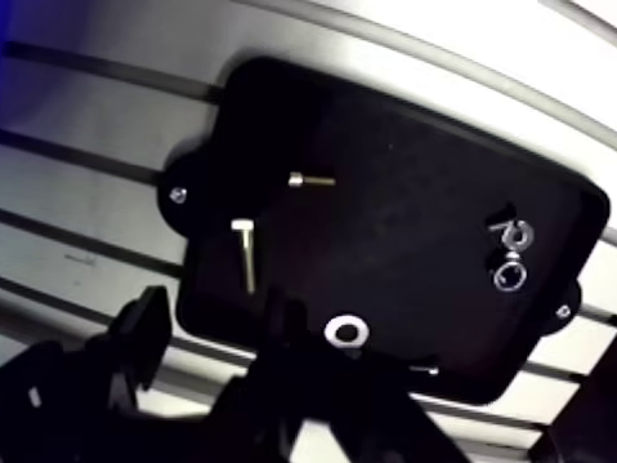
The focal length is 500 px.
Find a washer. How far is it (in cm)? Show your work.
Position in the image: (344, 332)
Endpoints: (323, 332), (369, 332)
Size in pixels = 369 - 323 = 46 px
Physical size: about 2.5 cm
Distance = focal length * physical size / size in pixels = 500 * 2.5 / 46 = 27.2 cm
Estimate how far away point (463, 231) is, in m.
0.245
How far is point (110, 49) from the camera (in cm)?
21.0
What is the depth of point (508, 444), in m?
0.327
